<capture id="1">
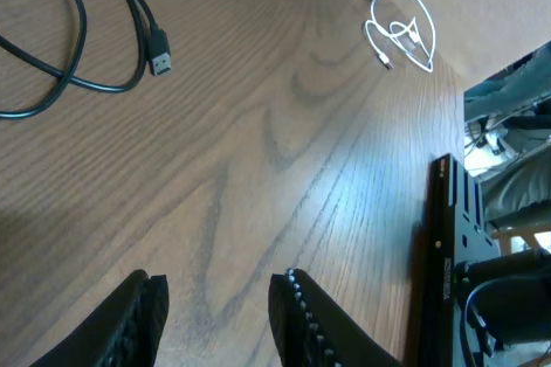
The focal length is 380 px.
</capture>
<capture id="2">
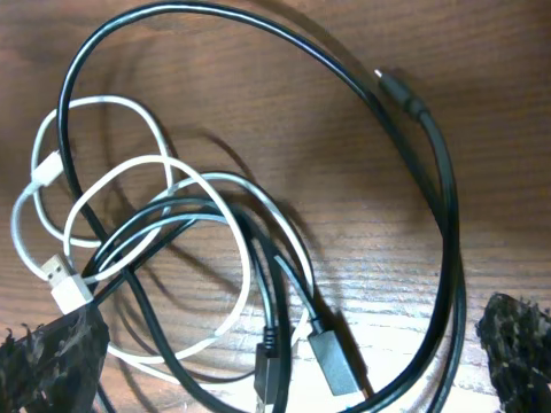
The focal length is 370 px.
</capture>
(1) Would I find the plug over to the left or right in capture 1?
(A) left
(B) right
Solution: A
